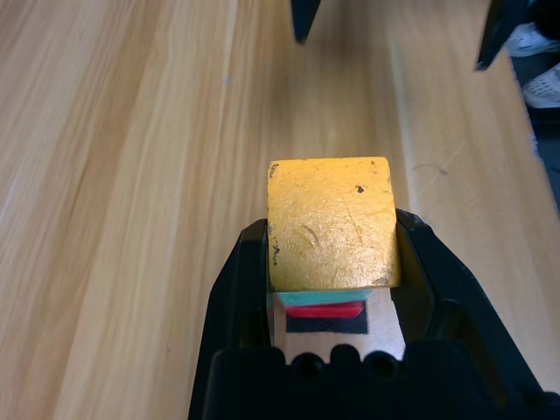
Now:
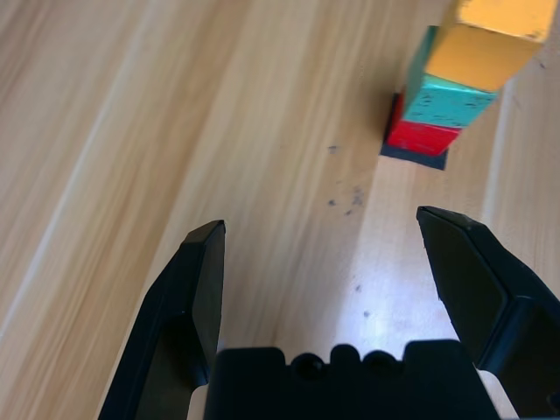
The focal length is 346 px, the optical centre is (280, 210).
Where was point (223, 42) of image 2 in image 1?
[81, 223]
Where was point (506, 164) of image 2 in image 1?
hidden
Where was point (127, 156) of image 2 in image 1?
out of view
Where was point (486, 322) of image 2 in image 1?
on the gripper
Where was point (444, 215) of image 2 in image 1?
on the gripper
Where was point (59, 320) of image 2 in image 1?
out of view
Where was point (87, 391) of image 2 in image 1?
out of view
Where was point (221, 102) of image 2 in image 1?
[85, 300]
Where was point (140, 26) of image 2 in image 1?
out of view
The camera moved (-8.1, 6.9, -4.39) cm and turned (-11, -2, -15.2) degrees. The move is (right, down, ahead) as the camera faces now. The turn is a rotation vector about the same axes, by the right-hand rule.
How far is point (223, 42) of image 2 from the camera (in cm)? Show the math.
In image 1: (81, 223)
Lens distortion: small
Corrected for the turn = (81, 223) rotated by (11, 2, 15.2) degrees = (104, 105)
Disparity in x = 104 - 223 = -119 px
Pixels from centre = 104 - 280 = -176 px
Depth = (focal length * move right - pixels from centre * move ahead) / disparity = (346 * (-8.1) - (-176) * (-4.39)) / (-119) = (-2802.6 - 772.64) / (-119) = -3575.24 / (-119) = 30.0 cm
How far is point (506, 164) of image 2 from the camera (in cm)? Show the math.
In image 1: hidden, so can't triangulate
Depth: about 25.6 cm
